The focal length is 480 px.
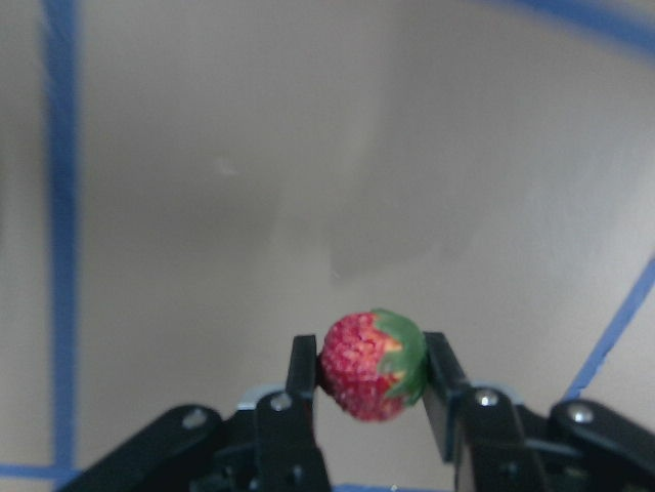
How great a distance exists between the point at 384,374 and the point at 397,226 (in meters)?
0.09

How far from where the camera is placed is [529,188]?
20.0 centimetres

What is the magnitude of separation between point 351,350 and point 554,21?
13.7cm

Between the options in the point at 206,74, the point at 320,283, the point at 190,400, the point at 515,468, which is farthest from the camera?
the point at 190,400

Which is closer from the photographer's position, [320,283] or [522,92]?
[522,92]

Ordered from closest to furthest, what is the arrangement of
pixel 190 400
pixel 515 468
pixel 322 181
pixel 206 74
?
pixel 515 468 → pixel 206 74 → pixel 322 181 → pixel 190 400

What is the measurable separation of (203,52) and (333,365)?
4.43 inches

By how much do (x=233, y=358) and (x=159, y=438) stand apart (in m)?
0.13

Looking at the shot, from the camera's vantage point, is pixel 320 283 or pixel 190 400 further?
pixel 190 400

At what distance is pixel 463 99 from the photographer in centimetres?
18.0

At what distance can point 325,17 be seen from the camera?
0.533 feet

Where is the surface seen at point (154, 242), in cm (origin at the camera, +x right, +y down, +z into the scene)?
(-7.3, -0.1, 19.2)

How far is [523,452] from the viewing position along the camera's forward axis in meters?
0.08

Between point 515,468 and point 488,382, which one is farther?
point 488,382

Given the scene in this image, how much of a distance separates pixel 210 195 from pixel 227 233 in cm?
1.7

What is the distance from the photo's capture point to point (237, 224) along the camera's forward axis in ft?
0.64

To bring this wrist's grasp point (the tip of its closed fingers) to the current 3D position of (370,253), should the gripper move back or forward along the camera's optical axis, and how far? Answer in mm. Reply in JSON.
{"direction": "forward", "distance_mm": 47}

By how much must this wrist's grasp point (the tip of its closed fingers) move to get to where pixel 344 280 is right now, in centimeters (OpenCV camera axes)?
(-0.8, -2.3, 5.2)

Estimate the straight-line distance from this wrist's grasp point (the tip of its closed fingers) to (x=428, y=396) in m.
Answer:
0.03

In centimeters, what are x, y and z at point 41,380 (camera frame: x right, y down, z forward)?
(-13.3, 6.2, 21.6)

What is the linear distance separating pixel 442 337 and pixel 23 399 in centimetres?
19.6

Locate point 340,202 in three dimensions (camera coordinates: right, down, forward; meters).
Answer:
(0.002, -0.017, 0.194)

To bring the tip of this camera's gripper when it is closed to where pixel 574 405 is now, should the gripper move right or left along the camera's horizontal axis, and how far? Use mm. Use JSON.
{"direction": "right", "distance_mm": 42}

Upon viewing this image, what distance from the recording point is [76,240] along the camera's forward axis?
0.612 feet

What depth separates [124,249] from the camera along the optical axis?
0.19 metres

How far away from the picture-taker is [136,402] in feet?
0.75

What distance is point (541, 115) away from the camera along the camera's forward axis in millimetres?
186
